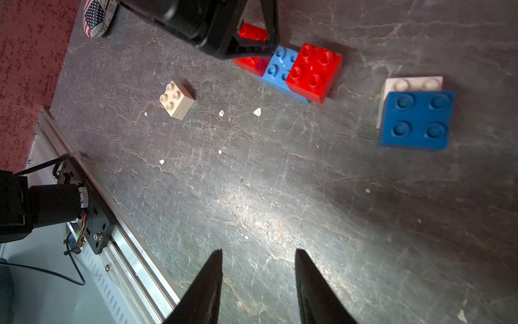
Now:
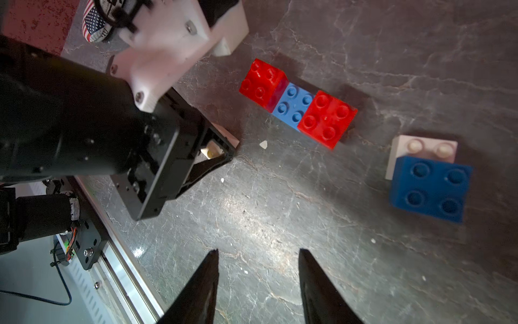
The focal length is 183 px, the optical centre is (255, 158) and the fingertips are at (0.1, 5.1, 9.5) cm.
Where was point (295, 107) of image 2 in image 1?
[284, 67]
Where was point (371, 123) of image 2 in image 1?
[359, 76]
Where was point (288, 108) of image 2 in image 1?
[278, 69]
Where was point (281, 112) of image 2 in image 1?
[271, 73]
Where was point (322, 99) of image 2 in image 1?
[306, 49]
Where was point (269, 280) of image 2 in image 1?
[269, 243]
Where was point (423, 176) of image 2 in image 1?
[407, 107]
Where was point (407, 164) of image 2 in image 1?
[392, 98]
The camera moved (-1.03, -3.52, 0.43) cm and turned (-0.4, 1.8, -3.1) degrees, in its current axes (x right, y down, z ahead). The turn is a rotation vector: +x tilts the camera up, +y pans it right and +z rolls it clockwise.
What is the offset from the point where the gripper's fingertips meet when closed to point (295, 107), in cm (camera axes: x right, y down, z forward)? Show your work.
Same point in image 1: (284, 67)
Lens distortion: small, but non-square pixels can throw off triangulation
Depth ~ 16.2 cm
Right of the camera ~ 3.5 cm
Down from the camera ~ -4.3 cm
From the fingertips = (right, down, depth) - fingertips = (3.5, -4.3, 16.2) - (0.1, 5.1, 9.5) = (3.4, -9.4, 6.7) cm
Between the fingers? no
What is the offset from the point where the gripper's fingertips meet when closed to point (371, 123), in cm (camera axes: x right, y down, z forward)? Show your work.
Same point in image 1: (359, 76)
Lens distortion: small, but non-square pixels can throw off triangulation
Depth ~ 15.8 cm
Right of the camera ~ 10.0 cm
Down from the camera ~ -2.8 cm
From the fingertips = (right, down, depth) - fingertips = (10.0, -2.8, 15.8) - (0.1, 5.1, 9.5) = (9.9, -7.9, 6.3) cm
Between the fingers? no
